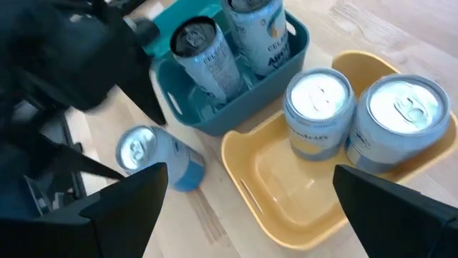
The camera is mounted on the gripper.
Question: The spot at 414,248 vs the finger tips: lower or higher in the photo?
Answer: lower

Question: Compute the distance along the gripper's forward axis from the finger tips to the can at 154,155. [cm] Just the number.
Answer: 12.7

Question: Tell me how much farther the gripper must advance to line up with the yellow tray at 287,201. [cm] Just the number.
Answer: 14.9

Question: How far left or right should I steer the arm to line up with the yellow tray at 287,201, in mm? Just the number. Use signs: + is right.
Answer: 63

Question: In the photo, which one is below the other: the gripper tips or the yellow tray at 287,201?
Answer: the yellow tray at 287,201

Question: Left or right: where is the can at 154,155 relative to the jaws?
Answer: left

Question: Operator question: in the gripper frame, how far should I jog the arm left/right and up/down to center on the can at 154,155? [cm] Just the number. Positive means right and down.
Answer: -9.0, 5.6

